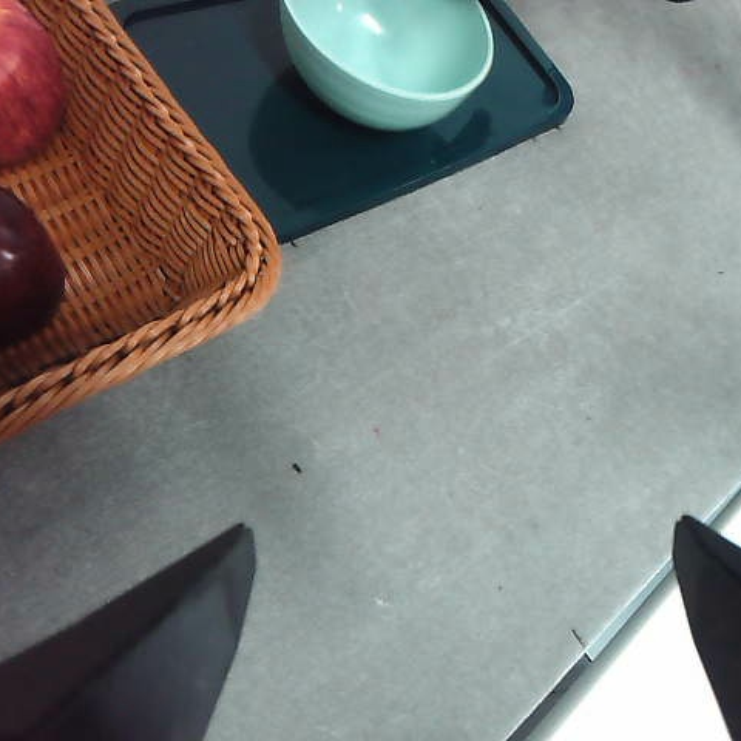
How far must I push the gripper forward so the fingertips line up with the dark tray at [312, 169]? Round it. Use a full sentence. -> The axial distance from the jaws to the dark tray at [312, 169] is 12 in.
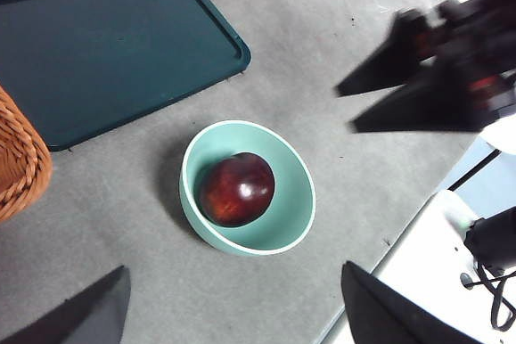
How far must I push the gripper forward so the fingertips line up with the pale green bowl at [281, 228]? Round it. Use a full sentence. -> The axial distance from the jaws to the pale green bowl at [281, 228] is 8 in.
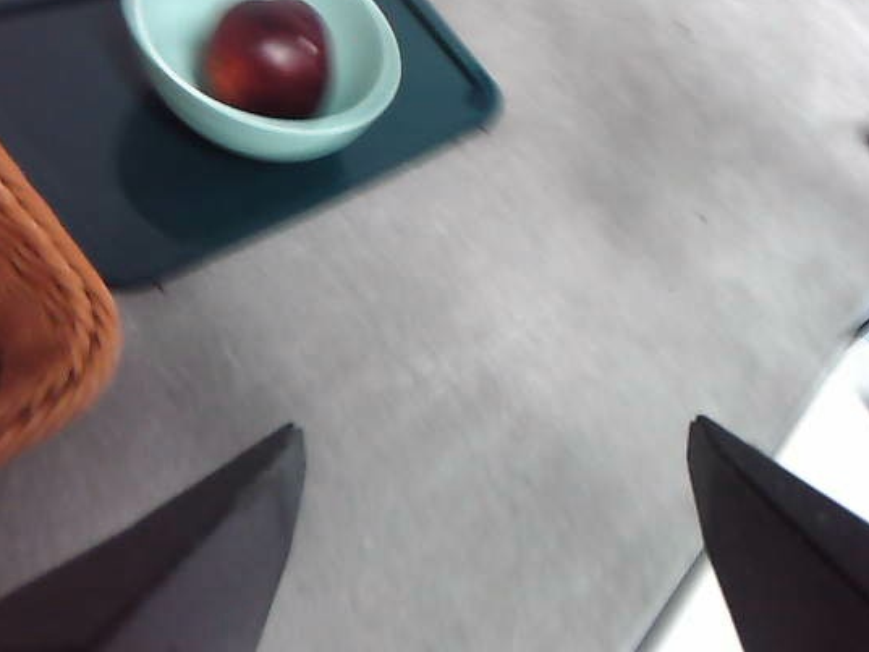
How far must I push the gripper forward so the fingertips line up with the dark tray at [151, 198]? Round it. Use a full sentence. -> The axial distance from the jaws to the dark tray at [151, 198] is 9 in.
